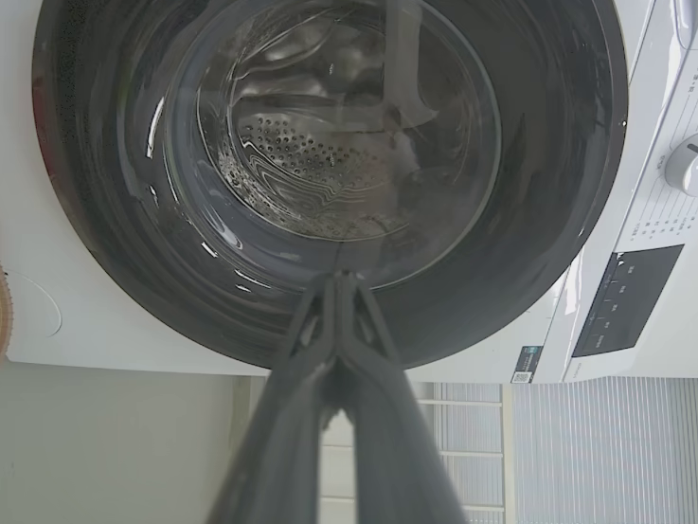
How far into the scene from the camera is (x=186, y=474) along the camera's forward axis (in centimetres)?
134.3

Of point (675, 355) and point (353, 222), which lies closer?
point (353, 222)

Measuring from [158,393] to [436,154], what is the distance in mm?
1002

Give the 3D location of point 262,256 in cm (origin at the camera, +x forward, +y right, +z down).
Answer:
(54.0, -10.0, -0.6)

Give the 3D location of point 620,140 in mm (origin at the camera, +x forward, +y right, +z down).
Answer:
(388, 225, -100)

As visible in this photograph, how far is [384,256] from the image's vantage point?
526 mm

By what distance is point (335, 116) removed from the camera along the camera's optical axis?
46.9cm

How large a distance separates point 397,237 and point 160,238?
0.246m

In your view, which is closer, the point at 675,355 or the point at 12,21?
the point at 12,21

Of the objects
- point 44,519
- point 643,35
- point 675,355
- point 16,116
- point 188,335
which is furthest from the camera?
point 44,519

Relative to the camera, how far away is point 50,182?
43.1cm

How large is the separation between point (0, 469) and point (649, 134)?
916 millimetres

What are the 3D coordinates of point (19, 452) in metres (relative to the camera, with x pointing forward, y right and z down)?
(0.705, -0.507, 0.293)

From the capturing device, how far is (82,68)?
37.8 cm

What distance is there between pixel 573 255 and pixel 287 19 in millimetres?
338

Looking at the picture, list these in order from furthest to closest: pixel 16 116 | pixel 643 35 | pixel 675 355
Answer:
pixel 675 355
pixel 16 116
pixel 643 35

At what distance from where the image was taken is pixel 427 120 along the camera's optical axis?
1.462 feet

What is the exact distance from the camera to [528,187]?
423 millimetres

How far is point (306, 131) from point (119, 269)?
0.237m

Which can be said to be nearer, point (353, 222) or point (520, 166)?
point (520, 166)

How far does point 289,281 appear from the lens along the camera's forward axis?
1.768 ft

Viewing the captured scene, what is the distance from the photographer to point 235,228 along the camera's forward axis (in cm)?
52.7

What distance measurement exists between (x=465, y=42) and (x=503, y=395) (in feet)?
5.987
